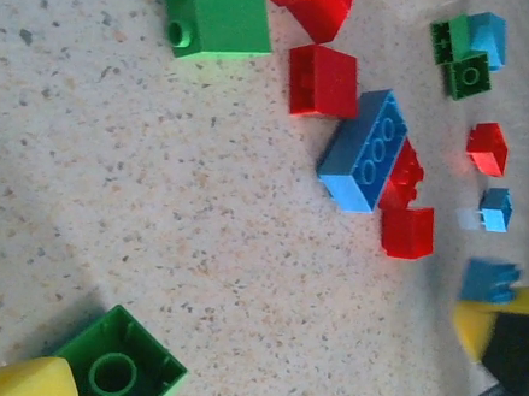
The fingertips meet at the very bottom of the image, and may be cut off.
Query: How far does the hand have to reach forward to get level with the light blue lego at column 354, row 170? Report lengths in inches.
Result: About 6.2 in.
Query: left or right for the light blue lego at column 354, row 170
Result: Right.
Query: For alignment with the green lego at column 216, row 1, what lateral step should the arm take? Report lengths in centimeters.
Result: 3.3 cm to the left.
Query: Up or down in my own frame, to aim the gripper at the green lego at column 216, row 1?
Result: Up.
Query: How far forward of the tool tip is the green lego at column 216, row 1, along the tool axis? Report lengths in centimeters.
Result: About 11.6 cm.
